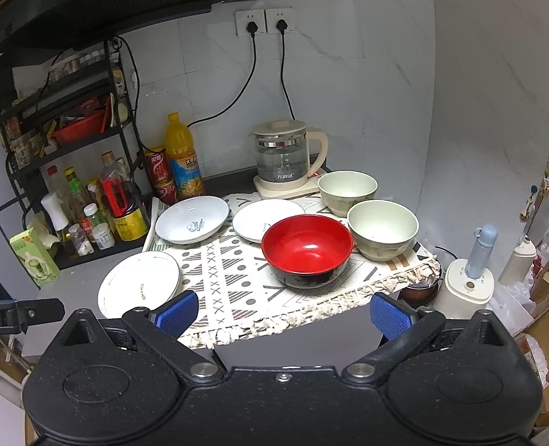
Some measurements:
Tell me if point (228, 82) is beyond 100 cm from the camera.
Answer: No
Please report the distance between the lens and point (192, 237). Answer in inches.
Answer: 23.0 in
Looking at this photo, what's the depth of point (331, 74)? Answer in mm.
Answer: 737 mm
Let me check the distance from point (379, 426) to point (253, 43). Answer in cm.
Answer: 80.3 cm
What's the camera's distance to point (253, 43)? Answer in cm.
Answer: 62.2 cm
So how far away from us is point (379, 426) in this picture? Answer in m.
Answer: 0.037 m
